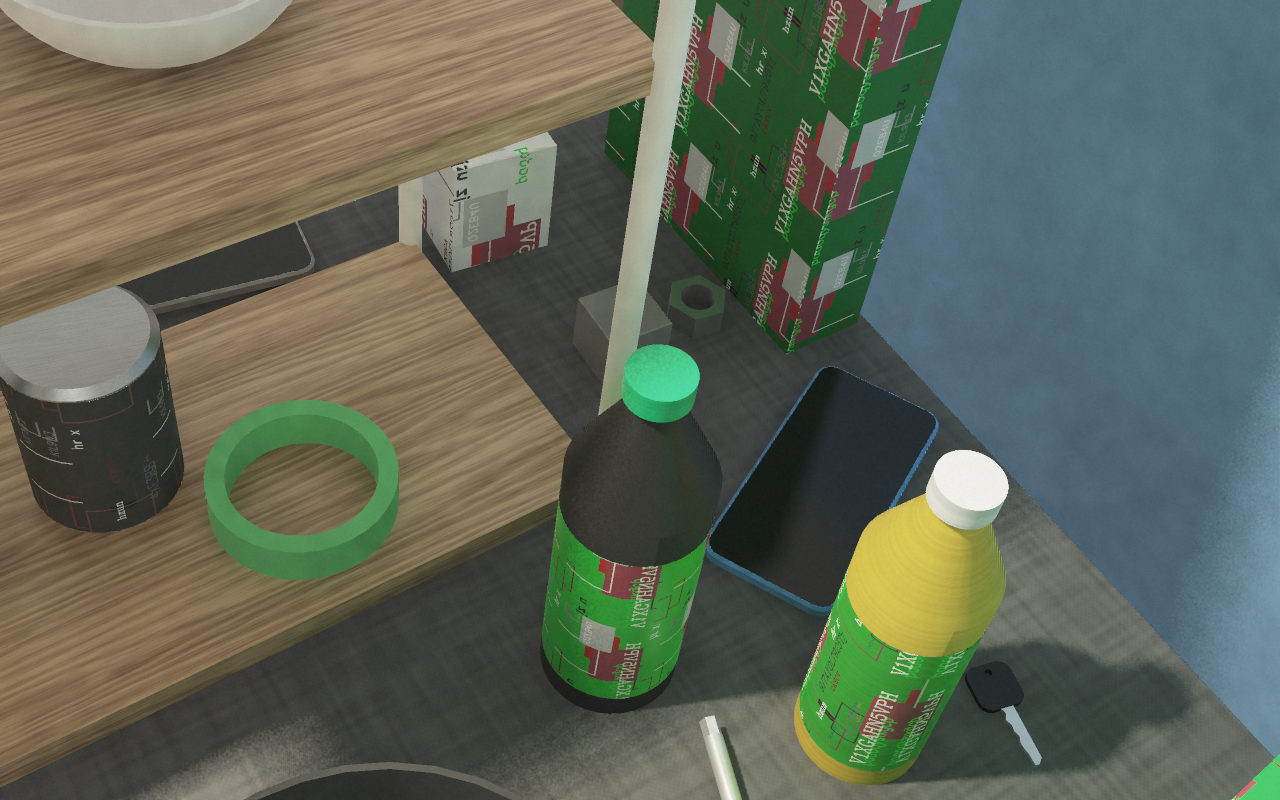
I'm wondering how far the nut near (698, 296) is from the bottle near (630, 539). 318 mm
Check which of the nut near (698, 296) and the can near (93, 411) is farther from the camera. the nut
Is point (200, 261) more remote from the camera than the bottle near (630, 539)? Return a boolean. true
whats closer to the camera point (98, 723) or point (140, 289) point (98, 723)
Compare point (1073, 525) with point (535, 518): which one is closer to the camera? point (535, 518)
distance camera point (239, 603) 758 mm
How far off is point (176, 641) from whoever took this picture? 741 mm
